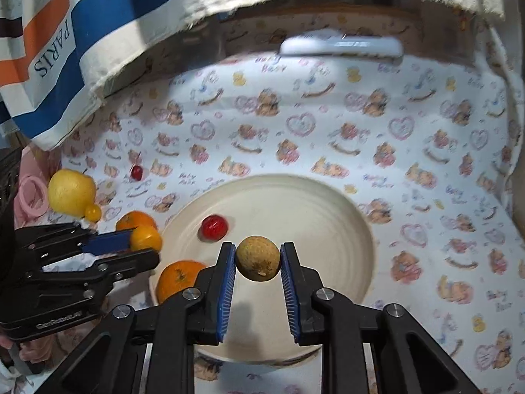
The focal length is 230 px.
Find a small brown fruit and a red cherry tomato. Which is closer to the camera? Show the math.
Small brown fruit: pixel (258, 258), depth ≈ 10.9 cm
Red cherry tomato: pixel (214, 227), depth ≈ 22.1 cm
Depths: 10.9 < 22.1
Closer to the camera: small brown fruit
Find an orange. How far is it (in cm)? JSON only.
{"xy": [179, 279], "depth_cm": 15.2}
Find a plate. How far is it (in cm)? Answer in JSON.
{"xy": [334, 198], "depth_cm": 22.3}
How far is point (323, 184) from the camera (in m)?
0.233
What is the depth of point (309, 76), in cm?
23.3
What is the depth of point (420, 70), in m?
0.193
